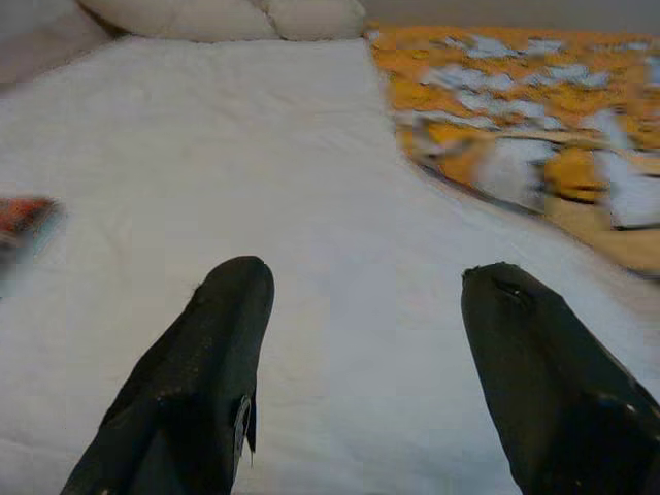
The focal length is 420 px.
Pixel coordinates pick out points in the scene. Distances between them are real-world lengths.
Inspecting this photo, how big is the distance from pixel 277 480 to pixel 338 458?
0.139ft

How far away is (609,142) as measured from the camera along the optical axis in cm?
58.8

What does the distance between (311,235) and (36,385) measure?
0.264 metres

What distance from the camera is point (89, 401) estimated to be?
0.981 feet

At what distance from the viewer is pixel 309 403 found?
0.994 feet

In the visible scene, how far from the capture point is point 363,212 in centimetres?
47.7

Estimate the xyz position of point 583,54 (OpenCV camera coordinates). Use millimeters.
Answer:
(587, -466, 978)

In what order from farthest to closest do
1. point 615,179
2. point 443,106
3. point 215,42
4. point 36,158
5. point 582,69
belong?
1. point 215,42
2. point 582,69
3. point 443,106
4. point 36,158
5. point 615,179

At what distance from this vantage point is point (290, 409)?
300 millimetres

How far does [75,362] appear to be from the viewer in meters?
0.319

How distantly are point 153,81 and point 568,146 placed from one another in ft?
2.458

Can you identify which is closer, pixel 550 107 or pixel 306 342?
pixel 306 342

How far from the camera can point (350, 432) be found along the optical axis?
29.3 cm

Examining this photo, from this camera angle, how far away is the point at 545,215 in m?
0.447

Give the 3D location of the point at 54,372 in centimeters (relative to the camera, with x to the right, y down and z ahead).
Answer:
(-20.9, 9.0, 31.3)

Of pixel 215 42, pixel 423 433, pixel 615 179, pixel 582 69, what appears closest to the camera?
pixel 423 433

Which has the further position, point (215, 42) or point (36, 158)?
point (215, 42)

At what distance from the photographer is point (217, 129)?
2.125 feet

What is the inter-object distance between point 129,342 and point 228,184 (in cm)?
24.8

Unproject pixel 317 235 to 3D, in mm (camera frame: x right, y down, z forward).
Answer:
(-17, -17, 445)

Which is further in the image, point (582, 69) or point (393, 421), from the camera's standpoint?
point (582, 69)

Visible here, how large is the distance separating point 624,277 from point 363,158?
1.099 feet

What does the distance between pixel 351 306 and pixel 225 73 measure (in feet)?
2.260
